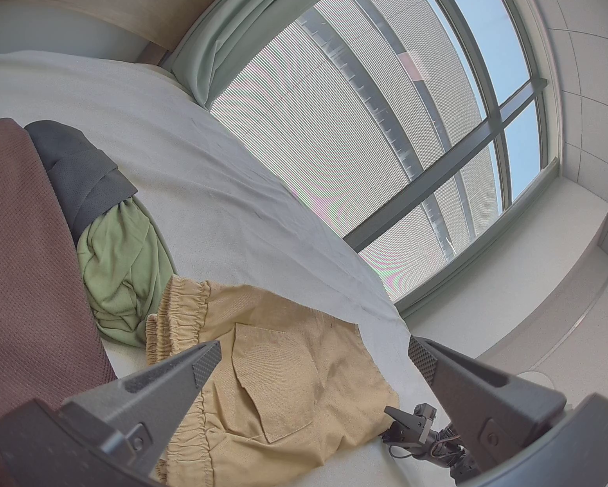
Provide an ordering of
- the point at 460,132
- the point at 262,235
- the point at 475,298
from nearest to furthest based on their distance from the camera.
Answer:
the point at 262,235 < the point at 460,132 < the point at 475,298

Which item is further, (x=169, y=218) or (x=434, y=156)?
(x=434, y=156)

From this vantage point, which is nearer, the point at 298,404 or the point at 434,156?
the point at 298,404

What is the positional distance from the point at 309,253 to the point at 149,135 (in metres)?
0.51

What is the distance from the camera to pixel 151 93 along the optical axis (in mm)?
394

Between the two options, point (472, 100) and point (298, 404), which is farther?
point (472, 100)

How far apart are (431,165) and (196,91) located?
155.3cm

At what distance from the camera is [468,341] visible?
4.668 feet

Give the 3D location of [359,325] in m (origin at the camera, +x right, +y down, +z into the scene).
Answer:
(0.163, 0.244, 0.563)

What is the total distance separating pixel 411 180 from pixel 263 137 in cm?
109.1

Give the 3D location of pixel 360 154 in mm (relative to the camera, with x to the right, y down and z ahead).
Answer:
(350, -561, 1180)

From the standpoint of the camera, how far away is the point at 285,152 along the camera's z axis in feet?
3.56

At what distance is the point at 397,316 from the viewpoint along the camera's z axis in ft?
3.80

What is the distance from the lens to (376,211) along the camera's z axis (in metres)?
1.46

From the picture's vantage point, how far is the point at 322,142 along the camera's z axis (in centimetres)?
109.5

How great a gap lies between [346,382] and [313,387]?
0.437 ft

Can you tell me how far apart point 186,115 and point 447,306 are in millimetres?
2393

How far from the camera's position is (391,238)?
1.53m

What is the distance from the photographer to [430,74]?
0.92m

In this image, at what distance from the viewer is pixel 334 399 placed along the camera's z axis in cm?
25.6

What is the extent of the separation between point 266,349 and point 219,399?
0.10 metres

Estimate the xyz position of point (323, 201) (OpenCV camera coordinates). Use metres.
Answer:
(0.131, -0.280, 1.331)

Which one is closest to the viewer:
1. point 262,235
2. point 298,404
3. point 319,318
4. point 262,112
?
point 298,404
